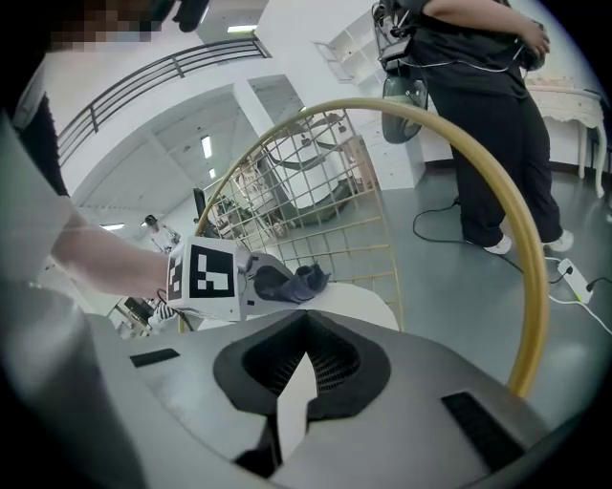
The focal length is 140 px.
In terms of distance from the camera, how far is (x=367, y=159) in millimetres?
1499

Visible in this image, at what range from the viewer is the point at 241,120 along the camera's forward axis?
117.06 inches

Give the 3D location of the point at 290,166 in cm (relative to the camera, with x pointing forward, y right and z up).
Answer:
(137.2, -17.9, 73.9)

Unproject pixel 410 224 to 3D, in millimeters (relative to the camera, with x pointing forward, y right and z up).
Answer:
(877, 714, 99)

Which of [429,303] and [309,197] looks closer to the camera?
[429,303]

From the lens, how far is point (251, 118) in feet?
5.826

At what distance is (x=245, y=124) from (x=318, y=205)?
12.721 feet

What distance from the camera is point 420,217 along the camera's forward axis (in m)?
0.882

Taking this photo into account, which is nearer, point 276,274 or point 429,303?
point 276,274

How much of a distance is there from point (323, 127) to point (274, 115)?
3673 mm

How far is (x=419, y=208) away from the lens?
0.952 meters

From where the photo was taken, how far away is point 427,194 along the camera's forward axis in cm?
102.6

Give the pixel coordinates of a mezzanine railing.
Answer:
[183,68]

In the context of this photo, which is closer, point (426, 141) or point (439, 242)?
point (439, 242)

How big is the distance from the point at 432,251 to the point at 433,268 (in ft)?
0.401

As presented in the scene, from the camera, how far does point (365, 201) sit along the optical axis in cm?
155.5

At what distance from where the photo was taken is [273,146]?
130.1 centimetres

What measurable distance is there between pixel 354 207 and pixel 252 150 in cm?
144.7
